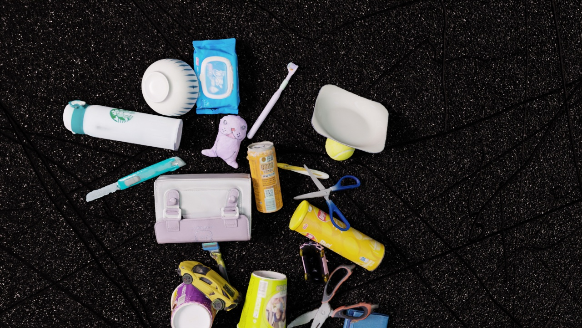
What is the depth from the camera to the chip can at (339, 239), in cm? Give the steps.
Edges: (293, 212), (382, 259)
Real size across the view ≈ 22.5 cm
Size in pixels = sqrt((382 - 293)^2 + (259 - 212)^2) = 101 px
Focal length ≈ 420 px
Distance = focal length * real size / size in pixels = 420 * 22.5 / 101 = 93.6 cm
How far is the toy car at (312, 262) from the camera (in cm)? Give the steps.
Edges: (309, 241), (319, 284)
Real size across the view ≈ 10.0 cm
Size in pixels = sqrt((319 - 309)^2 + (284 - 241)^2) = 44 px
Distance = focal length * real size / size in pixels = 420 * 10.0 / 44 = 95.5 cm
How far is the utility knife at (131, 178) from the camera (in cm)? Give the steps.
Edges: (86, 197), (183, 160)
Real size across the view ≈ 22.3 cm
Size in pixels = sqrt((183 - 86)^2 + (197 - 160)^2) = 104 px
Distance = focal length * real size / size in pixels = 420 * 22.3 / 104 = 90.1 cm
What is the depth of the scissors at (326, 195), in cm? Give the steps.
Edges: (304, 168), (360, 182)
Real size across the view ≈ 12.7 cm
Size in pixels = sqrt((360 - 304)^2 + (182 - 168)^2) = 58 px
Distance = focal length * real size / size in pixels = 420 * 12.7 / 58 = 92.0 cm
